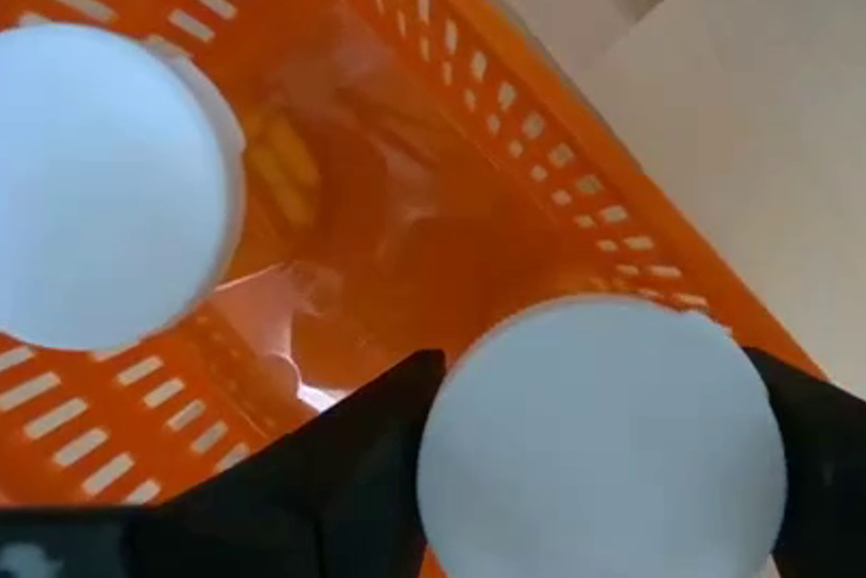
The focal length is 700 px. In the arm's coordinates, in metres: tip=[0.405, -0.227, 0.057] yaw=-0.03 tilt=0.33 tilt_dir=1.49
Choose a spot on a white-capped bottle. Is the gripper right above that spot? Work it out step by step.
White-capped bottle: pixel (604, 458)
Spot straight below the gripper: (595, 380)
Error right in the image ≈ -0.003 m
Error up in the image ≈ -0.003 m
Image right, in the arm's axes = (cos(yaw), sin(yaw)) = (cos(-0.03), sin(-0.03)) = (1.000, -0.030)
Image up, in the arm's axes = (-sin(yaw), cos(yaw)) = (0.030, 1.000)
Move = error right × image right + error up × image up = -0.003 × (1.000, -0.030) + (-0.003) × (0.030, 1.000) = (-0.003, -0.003) m
New position = tip + move = (0.405, -0.227) + (-0.003, -0.003) = (0.402, -0.230) m
Distance to move = √((-0.003)² + (-0.003)²) = 0.004 m
Lined up (within 0.02 m)? 0.004 < 0.02, so yes
